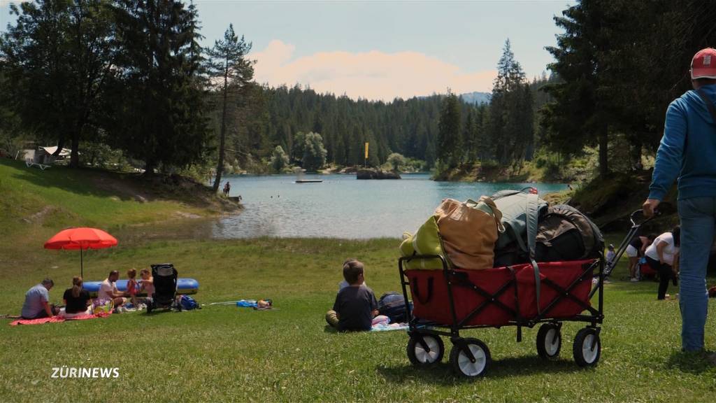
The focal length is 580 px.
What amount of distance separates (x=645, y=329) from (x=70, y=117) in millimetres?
55876

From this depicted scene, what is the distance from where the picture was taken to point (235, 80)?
204 ft

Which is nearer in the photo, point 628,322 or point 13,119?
point 628,322

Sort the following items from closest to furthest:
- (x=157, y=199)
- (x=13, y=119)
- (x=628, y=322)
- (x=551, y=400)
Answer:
(x=551, y=400) < (x=628, y=322) < (x=157, y=199) < (x=13, y=119)

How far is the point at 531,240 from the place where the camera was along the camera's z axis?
6.39 m

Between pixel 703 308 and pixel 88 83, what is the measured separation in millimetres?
59359

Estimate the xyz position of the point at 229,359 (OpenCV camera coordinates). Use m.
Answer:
(-1.63, 2.01, 7.38)

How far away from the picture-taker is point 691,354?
610 cm

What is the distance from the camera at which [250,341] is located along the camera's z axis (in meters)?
9.62

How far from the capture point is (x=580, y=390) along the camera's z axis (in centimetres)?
546

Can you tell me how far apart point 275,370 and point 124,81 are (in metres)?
54.5

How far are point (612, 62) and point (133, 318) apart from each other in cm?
2672

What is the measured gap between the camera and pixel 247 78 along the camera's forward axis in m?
62.3

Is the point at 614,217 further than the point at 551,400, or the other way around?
the point at 614,217

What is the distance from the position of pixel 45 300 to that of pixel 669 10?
80.3 ft

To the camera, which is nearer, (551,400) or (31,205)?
(551,400)

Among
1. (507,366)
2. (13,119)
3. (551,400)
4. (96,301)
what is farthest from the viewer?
(13,119)

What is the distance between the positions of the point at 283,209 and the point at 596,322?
56.9 m

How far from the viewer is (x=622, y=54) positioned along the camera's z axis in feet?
97.4

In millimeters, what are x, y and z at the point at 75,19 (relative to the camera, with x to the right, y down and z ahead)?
(-26694, -17191, 54938)

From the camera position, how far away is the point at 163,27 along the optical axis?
55.2 m

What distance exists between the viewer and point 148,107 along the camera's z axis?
5319 centimetres

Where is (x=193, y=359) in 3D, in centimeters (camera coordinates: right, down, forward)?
(-213, 204, 754)
